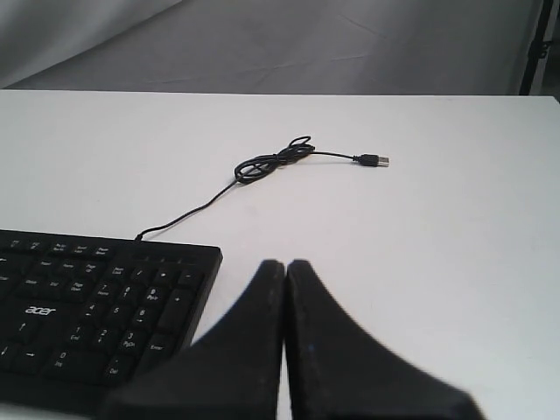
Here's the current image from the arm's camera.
How far is it from the spot at pixel [476, 74] over to the spot at pixel [252, 295]? Measure in cm.
113 centimeters
Can you see whether the spot at pixel [476, 74] or the spot at pixel [503, 250] is farther from the camera?
The spot at pixel [476, 74]
Need depth of the spot at pixel [292, 60] from the camera. Measure in cm.
112 centimeters
